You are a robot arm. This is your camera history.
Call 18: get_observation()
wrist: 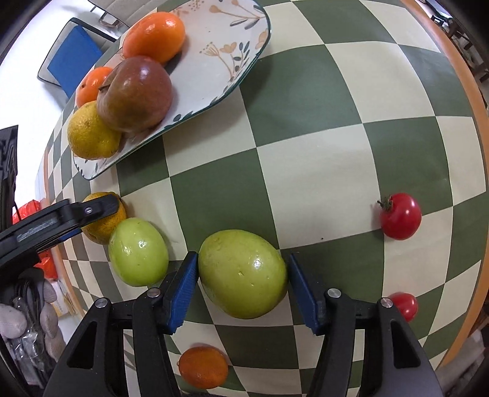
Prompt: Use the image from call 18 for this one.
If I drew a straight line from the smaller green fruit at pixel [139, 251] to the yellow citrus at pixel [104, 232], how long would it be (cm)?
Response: 5.7

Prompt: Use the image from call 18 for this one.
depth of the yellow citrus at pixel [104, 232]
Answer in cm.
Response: 14.6

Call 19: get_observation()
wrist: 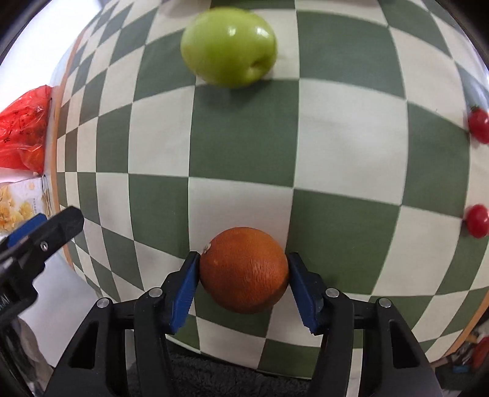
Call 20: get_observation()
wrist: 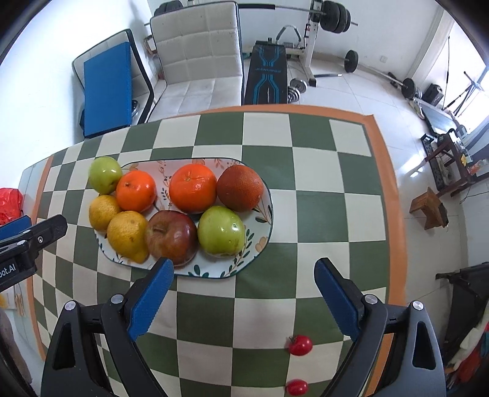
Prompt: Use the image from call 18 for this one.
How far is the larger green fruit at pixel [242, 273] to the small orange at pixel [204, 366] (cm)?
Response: 13.9

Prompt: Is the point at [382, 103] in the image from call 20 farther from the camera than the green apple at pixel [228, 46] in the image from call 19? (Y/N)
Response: Y.

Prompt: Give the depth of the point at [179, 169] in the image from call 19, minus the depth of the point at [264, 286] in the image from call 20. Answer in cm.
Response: -6.3

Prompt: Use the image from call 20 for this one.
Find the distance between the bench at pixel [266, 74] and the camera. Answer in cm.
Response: 113.2

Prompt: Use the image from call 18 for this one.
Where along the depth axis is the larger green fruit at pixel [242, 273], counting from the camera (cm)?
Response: 9.1

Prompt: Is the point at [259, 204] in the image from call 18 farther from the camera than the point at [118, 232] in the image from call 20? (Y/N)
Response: N.

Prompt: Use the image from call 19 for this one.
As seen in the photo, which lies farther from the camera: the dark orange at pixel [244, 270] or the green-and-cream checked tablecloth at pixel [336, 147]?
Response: green-and-cream checked tablecloth

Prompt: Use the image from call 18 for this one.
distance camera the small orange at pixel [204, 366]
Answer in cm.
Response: 13.5

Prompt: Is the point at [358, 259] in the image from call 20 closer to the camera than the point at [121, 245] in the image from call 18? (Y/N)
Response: N.

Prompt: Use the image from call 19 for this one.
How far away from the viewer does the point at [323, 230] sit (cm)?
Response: 13.4

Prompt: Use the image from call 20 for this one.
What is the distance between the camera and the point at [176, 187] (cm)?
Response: 21.5

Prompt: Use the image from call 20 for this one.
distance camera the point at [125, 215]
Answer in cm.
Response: 20.0

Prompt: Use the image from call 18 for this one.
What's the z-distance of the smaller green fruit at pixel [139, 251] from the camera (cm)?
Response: 12.8

